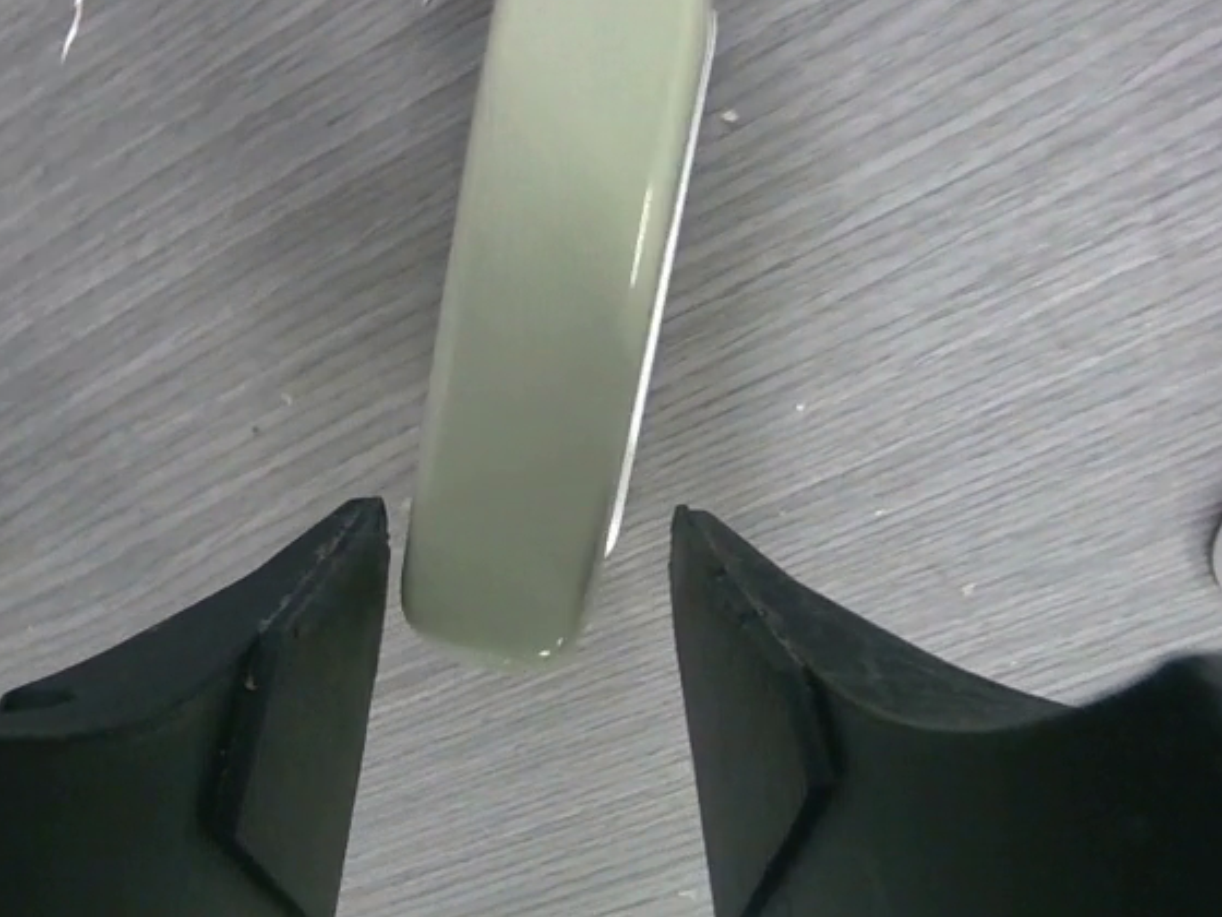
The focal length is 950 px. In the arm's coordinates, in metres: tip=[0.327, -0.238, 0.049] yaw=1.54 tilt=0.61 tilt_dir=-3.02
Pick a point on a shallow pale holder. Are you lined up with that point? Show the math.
Shallow pale holder: pixel (601, 20)
Spot straight below the gripper: (520, 520)
Gap right in the picture ≈ 0.012 m
Gap up in the picture ≈ 0.072 m
Picture right, in the arm's axes = (cos(yaw), sin(yaw)) = (cos(1.54), sin(1.54)) = (0.031, 1.000)
Picture up, in the arm's axes = (-sin(yaw), cos(yaw)) = (-1.000, 0.031)
Move = gap right × picture right + gap up × picture up = 0.012 × (0.031, 1.000) + 0.072 × (-1.000, 0.031) = (-0.072, 0.014) m
New position = tip + move = (0.327, -0.238) + (-0.072, 0.014) = (0.255, -0.224) m
Distance to move = √((-0.072)² + 0.014²) = 0.073 m
Lined up (within 0.02 m)? 0.073 ≥ 0.02, so no
